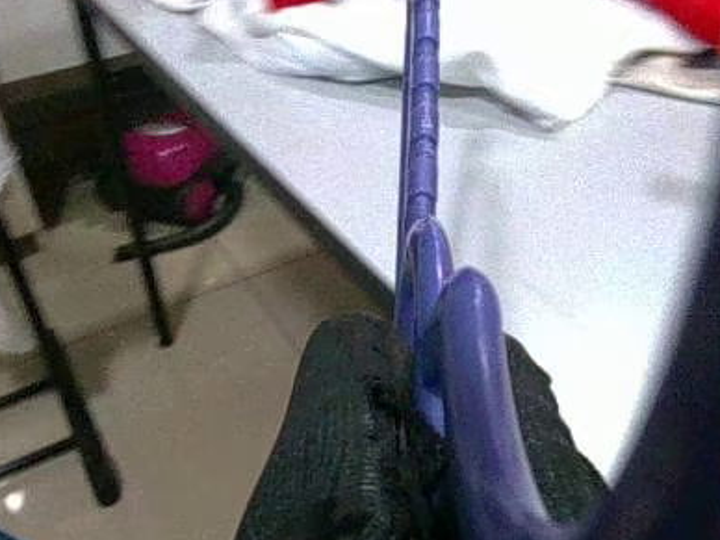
camera depth of the spot at pixel (668, 429) = 67 millimetres
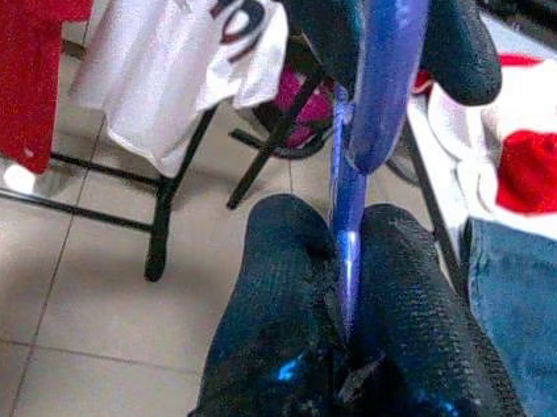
camera depth of the spot at pixel (66, 291) = 962 millimetres
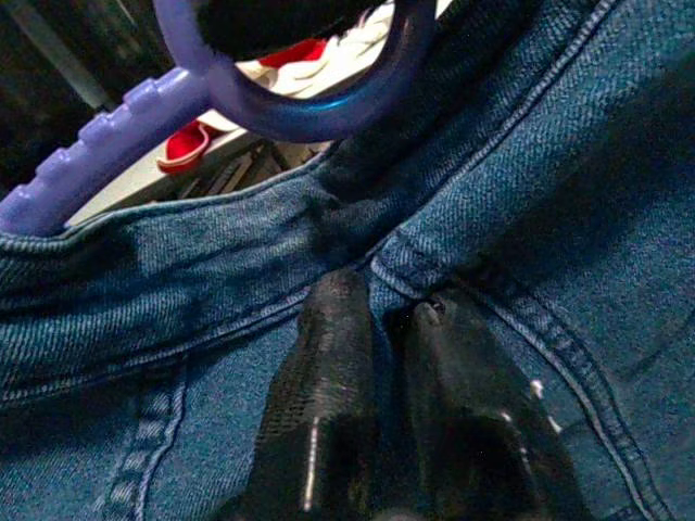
camera depth of the spot at pixel (25, 355) = 78 millimetres
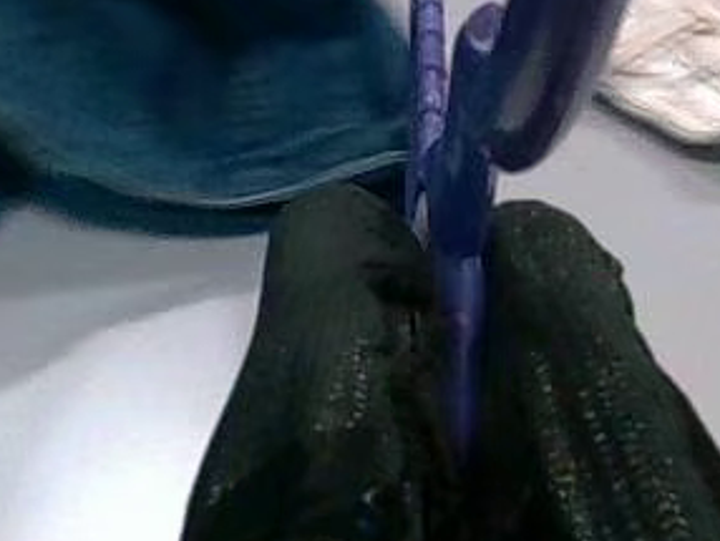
camera depth of the spot at pixel (529, 54) = 57 millimetres
